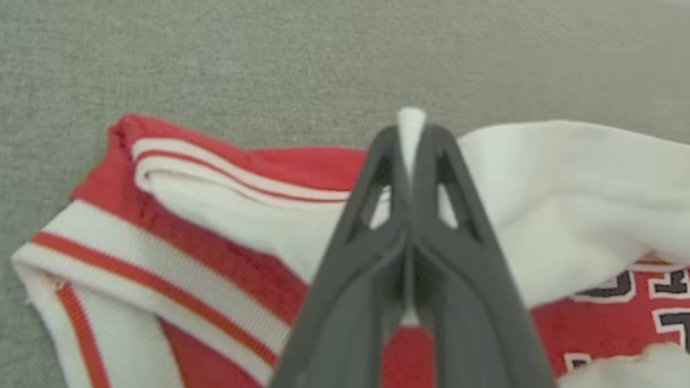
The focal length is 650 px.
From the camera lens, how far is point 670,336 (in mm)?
217

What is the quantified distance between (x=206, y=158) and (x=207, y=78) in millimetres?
53

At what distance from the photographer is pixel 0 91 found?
18.2cm

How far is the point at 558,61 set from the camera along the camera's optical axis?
0.337m

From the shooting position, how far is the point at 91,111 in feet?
0.621

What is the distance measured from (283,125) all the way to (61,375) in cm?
10.0

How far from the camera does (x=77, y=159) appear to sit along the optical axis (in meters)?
0.177

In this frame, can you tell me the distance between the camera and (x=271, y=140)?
20.8 centimetres

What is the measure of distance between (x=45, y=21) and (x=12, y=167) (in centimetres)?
6.3

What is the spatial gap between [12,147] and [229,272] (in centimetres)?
6.6

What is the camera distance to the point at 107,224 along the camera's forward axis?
6.23 inches

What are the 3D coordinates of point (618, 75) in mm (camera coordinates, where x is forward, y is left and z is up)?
(354, -157, 67)

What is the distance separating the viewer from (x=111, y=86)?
0.650 feet

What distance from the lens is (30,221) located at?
0.161 metres

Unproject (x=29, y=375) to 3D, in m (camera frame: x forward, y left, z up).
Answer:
(0.142, 0.064, -0.037)

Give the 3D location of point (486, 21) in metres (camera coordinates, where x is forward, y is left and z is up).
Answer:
(0.337, -0.077, 0.093)
